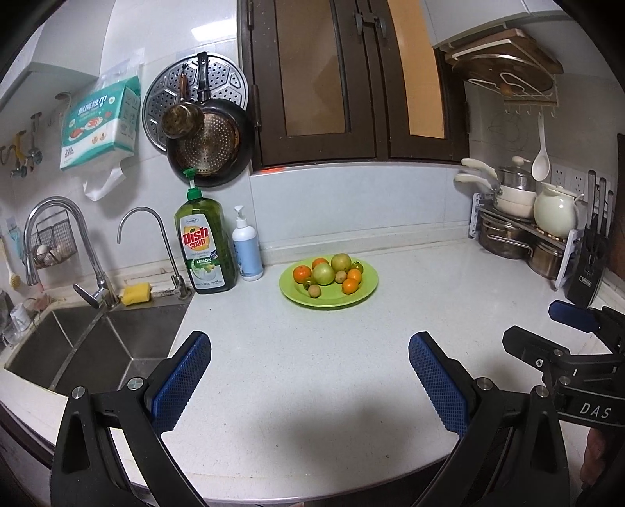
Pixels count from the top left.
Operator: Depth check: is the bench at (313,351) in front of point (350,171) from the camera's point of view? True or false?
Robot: True.
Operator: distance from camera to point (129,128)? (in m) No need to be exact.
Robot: 0.40 meters.
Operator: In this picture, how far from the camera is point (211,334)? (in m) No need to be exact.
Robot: 0.41 meters.
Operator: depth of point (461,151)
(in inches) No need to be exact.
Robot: 27 inches.
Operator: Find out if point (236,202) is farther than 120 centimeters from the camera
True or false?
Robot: False.
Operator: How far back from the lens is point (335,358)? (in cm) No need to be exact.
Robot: 35 centimeters.
